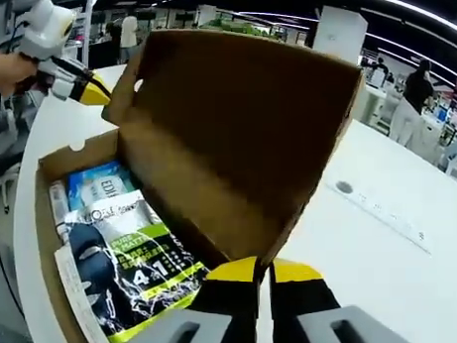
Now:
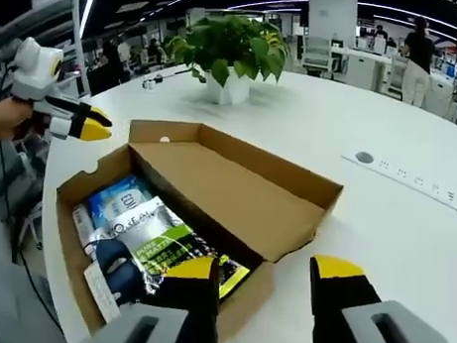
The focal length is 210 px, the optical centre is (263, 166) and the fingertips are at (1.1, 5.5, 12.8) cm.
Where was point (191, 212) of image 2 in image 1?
[172, 213]
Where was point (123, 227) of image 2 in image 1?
[100, 214]
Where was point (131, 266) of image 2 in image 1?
[104, 256]
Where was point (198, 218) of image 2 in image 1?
[178, 221]
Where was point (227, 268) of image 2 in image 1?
[201, 274]
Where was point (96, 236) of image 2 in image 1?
[72, 218]
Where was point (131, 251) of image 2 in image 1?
[106, 241]
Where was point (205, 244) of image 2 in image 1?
[182, 248]
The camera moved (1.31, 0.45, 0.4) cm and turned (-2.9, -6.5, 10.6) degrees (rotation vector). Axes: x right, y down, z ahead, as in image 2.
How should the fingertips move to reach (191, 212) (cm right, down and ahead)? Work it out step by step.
In image 1: (172, 213)
Lens distortion: too large to triangulate
Depth by eye ≈ 19.9 cm
Right of the camera ≈ -7.3 cm
Down from the camera ≈ 4.6 cm
From the fingertips = (right, down, depth) − fingertips = (-7.3, 4.6, 19.9) − (1.1, 5.5, 12.8) = (-8.4, -0.9, 7.1) cm
If I closed now, would that point be between the fingertips? no
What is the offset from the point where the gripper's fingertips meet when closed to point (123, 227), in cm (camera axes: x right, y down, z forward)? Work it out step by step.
In image 1: (100, 214)
Lens distortion: too large to triangulate
Depth by eye ≈ 19.4 cm
Right of the camera ≈ -16.1 cm
Down from the camera ≈ 7.0 cm
From the fingertips = (right, down, depth) − fingertips = (-16.1, 7.0, 19.4) − (1.1, 5.5, 12.8) = (-17.2, 1.5, 6.6) cm
If I closed now, would that point be between the fingertips? no
